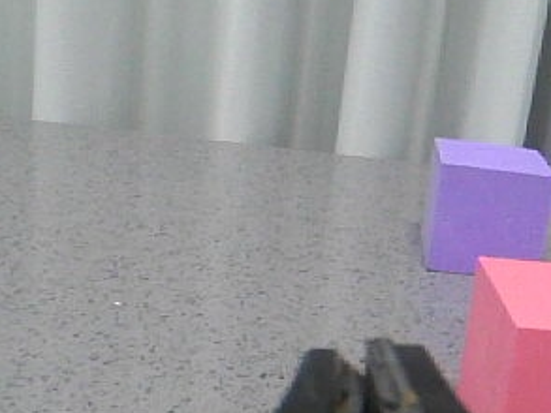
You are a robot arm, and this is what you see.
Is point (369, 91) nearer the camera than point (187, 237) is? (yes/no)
no
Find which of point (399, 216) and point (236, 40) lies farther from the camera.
point (236, 40)
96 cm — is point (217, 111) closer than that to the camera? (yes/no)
yes
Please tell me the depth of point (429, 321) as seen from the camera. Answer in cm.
42
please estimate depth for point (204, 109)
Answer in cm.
73
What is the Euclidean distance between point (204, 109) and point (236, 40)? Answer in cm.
7
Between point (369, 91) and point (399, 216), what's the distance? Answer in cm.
16
